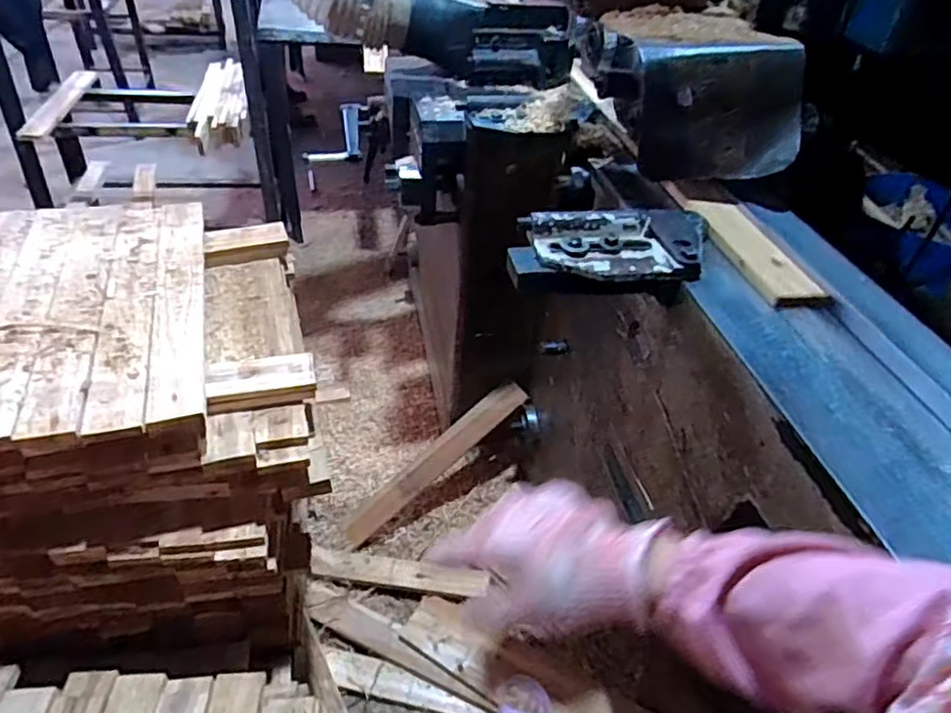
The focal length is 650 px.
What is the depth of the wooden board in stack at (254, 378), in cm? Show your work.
Endpoints: (205, 385), (315, 370)
Real size ≈ 14.2 cm
Size in pixels = √((315 − 205)² + (385 − 370)²) = 111 px
Depth = focal length × real size ÷ size in pixels = 650 × 14.2 ÷ 111 = 83.2 cm
